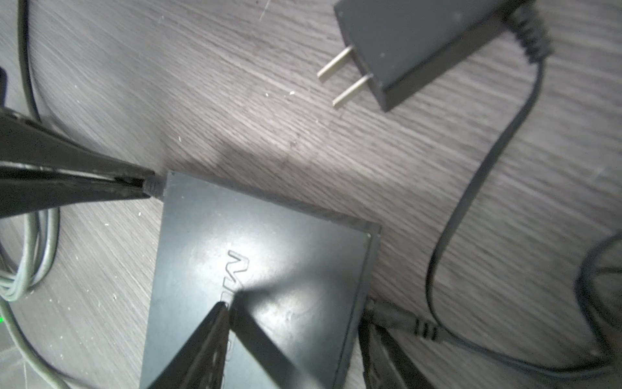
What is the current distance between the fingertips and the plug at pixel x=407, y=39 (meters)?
0.105 meters.
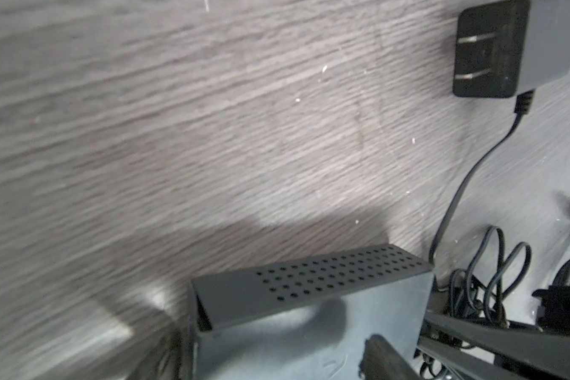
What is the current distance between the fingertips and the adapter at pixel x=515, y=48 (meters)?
0.143 meters.
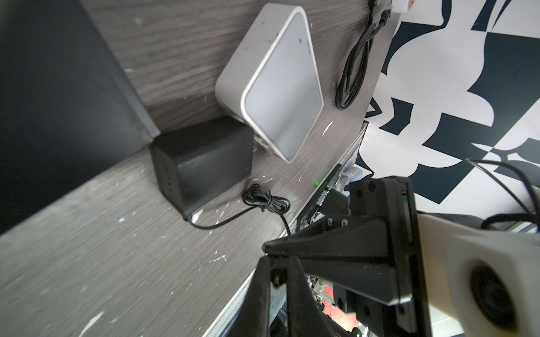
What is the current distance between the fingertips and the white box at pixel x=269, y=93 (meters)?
0.092 meters.
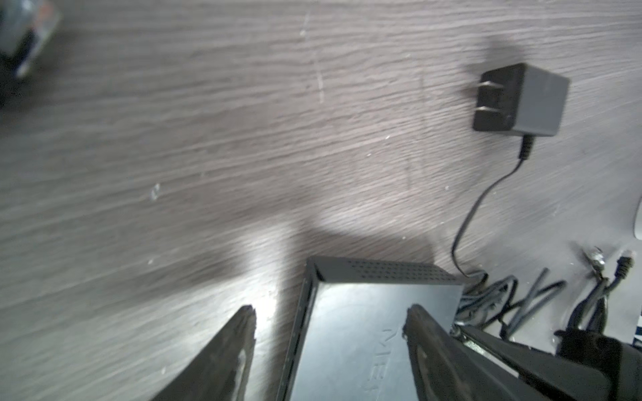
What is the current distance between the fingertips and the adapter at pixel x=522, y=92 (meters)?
0.153 meters.
